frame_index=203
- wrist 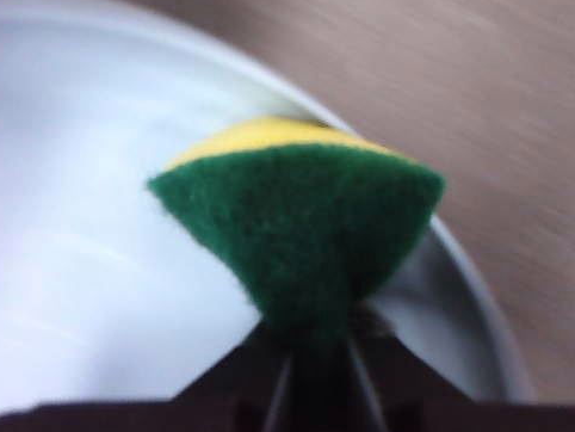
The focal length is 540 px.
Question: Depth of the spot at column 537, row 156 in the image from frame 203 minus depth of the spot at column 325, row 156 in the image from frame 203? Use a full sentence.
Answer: Taking the spot at column 325, row 156 in the image from frame 203 as the reference, the spot at column 537, row 156 in the image from frame 203 is farther away by 19.2 cm.

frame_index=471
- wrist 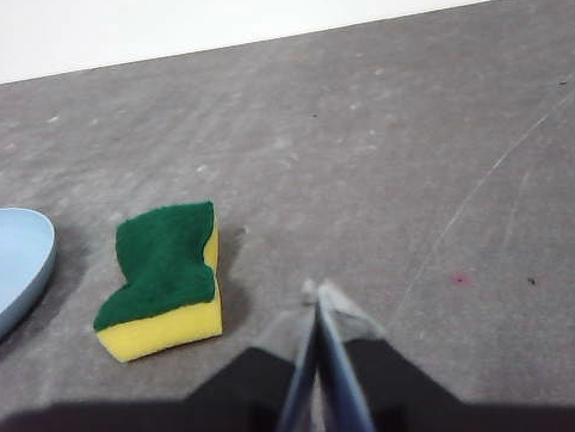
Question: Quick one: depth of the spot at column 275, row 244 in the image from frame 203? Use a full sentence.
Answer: The z-distance from the camera to the spot at column 275, row 244 in the image from frame 203 is 10.1 cm.

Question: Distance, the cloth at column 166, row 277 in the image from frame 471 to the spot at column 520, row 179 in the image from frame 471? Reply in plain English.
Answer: Straight-line distance, the cloth at column 166, row 277 in the image from frame 471 to the spot at column 520, row 179 in the image from frame 471: 23.9 cm.

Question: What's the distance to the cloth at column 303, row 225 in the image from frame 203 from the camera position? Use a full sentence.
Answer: The cloth at column 303, row 225 in the image from frame 203 appears at a camera distance of 10.1 cm.

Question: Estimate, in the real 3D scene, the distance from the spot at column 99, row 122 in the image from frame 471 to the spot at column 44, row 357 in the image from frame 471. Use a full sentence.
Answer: The direct distance between the spot at column 99, row 122 in the image from frame 471 and the spot at column 44, row 357 in the image from frame 471 works out to 38.7 cm.

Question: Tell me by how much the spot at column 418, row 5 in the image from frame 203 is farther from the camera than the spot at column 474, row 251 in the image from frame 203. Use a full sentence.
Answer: The extra depth of the spot at column 418, row 5 in the image from frame 203 over the spot at column 474, row 251 in the image from frame 203 is 4.3 cm.

